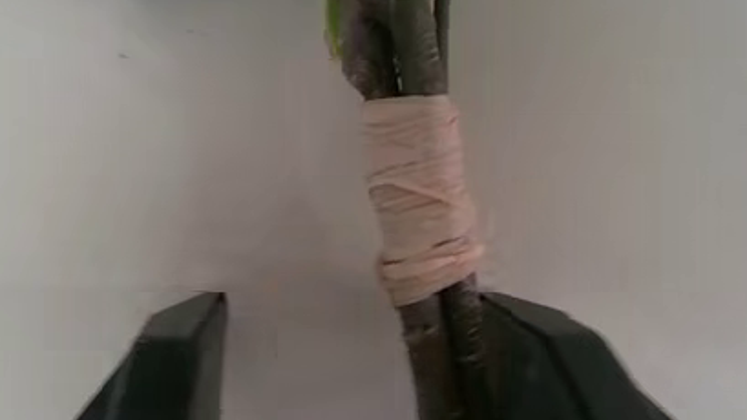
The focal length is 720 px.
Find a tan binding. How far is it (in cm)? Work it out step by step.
Pixel: (419, 199)
Opposite edges: (409, 98), (435, 293)
Apparent size = √((435 − 409)² + (293 − 98)²) = 197 px
Physical size ≈ 2.4 cm
Depth = focal length × physical size / apparent size = 720 × 2.4 / 197 = 8.8 cm
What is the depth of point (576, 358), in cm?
7.6
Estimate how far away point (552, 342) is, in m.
0.08
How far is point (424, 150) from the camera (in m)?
0.09
